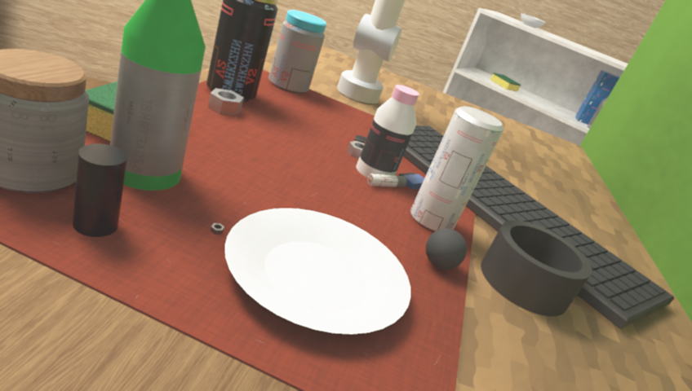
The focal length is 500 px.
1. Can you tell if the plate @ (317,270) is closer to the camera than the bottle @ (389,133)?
yes
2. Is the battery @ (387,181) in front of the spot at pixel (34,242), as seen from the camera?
no
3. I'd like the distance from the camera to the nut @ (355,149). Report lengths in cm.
Roughly 66.4 cm.
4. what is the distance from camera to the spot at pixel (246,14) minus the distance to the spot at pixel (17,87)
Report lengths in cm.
The spot at pixel (246,14) is farther by 29.2 cm.
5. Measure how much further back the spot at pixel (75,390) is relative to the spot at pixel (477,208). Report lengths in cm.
Approximately 58.3 cm.
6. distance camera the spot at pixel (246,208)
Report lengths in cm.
I'd say 47.9 cm.
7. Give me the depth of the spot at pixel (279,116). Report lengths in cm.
The camera is 71.2 cm from the spot at pixel (279,116).
